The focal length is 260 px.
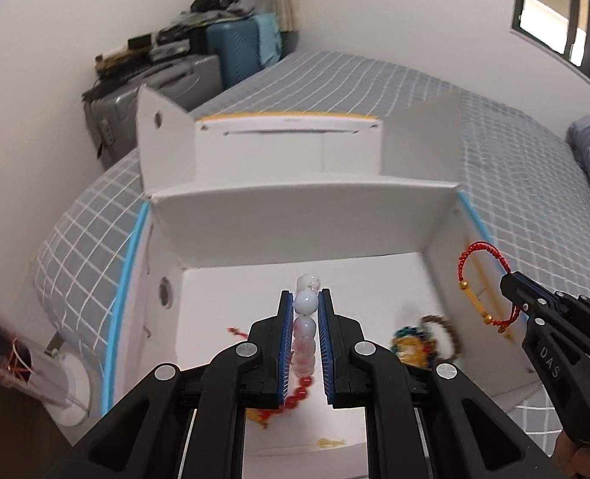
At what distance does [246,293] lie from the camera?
299 mm

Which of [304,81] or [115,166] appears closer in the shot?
[115,166]

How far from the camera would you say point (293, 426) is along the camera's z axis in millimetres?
206

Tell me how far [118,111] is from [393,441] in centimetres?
76.6

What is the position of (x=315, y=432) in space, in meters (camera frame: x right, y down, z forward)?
(0.018, 0.184, 0.202)

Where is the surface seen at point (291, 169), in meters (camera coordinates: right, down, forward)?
(-0.006, -0.123, 0.453)

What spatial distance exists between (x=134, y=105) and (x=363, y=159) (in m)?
0.598

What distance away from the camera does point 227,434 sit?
44 mm

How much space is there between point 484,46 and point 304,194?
1177 mm

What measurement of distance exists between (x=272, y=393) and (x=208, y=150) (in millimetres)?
441

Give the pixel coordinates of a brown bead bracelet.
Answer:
(439, 333)

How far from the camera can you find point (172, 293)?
26.9cm

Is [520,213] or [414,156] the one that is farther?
[520,213]

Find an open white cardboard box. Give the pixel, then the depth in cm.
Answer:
[306,218], 27.1 cm

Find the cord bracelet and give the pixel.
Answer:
(480,282)

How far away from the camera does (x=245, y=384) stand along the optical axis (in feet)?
0.215

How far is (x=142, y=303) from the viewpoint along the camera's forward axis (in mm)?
192

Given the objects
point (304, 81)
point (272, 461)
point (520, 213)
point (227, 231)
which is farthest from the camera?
point (304, 81)

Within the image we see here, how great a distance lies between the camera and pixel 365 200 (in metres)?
0.261

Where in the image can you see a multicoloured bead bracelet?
(411,344)

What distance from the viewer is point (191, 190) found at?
22.9 centimetres
